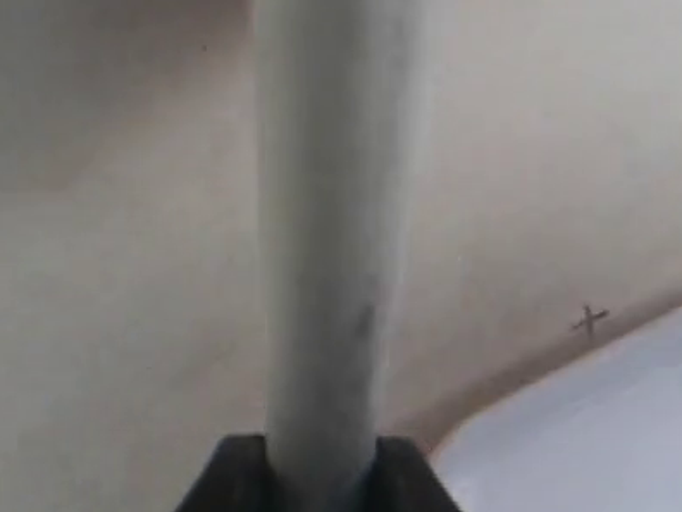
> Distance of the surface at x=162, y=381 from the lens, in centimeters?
The depth of the surface at x=162, y=381 is 20.1 centimeters.
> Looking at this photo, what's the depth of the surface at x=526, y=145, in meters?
Seen from the camera, the surface at x=526, y=145 lies at a depth of 0.201 meters.
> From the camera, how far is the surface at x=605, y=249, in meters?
The distance from the camera to the surface at x=605, y=249 is 0.211 meters.
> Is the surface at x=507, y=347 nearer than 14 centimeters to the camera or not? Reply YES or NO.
NO
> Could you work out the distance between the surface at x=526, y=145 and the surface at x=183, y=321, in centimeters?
In the real scene, the surface at x=526, y=145 and the surface at x=183, y=321 are separated by 9.1 centimeters, point to point.
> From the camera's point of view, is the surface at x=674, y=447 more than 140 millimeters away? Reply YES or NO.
YES
